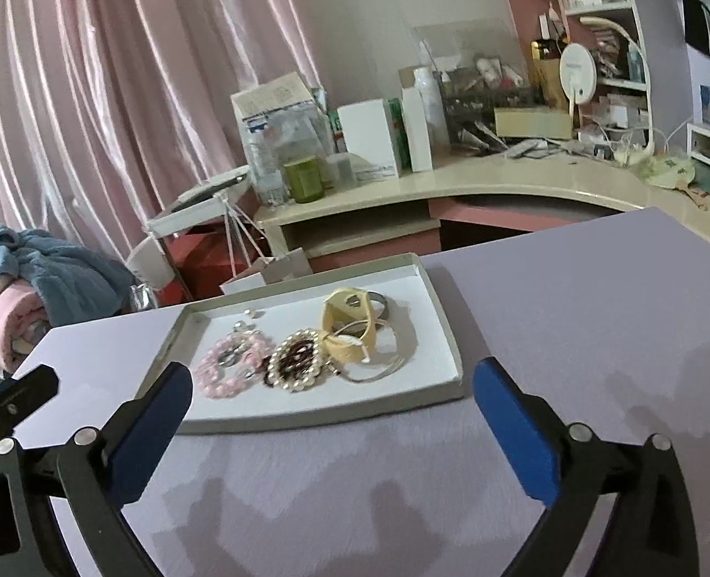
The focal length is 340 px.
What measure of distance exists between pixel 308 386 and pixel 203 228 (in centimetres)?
76.9

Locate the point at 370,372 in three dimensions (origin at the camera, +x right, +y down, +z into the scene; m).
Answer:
(0.014, 0.072, 0.282)

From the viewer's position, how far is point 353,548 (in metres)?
0.161

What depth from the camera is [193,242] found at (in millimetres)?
811

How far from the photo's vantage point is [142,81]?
788 mm

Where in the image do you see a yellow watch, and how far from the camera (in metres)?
(351, 324), 0.314 metres

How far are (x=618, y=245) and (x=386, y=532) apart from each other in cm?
39.8

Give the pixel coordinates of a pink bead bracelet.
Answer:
[227,360]

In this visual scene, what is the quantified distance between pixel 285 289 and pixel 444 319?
19.6 cm

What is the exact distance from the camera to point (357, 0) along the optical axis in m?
0.755

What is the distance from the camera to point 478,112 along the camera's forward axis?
2.699 feet

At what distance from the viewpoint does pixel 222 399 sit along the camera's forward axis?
0.288m

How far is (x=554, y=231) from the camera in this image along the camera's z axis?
1.278 ft

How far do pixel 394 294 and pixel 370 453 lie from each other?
0.183 metres

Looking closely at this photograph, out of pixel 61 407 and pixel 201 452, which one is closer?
pixel 201 452

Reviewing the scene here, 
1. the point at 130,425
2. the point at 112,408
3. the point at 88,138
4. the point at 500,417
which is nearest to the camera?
the point at 130,425

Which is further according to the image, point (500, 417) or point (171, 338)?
point (171, 338)

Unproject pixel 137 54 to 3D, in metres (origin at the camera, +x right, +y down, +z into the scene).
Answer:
(-0.704, -0.759, 0.736)

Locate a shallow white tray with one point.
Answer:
[444,327]

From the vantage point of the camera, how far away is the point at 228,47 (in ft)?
2.635
